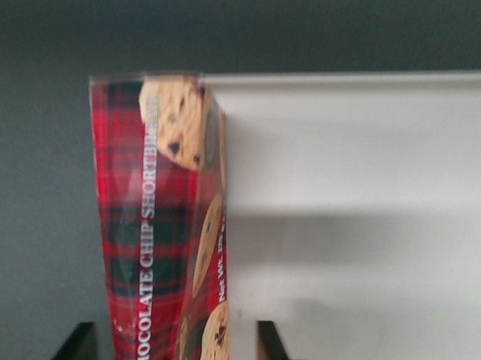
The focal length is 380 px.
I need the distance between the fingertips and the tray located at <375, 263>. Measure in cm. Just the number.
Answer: 12.0
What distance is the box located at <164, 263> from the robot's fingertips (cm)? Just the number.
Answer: 5.9
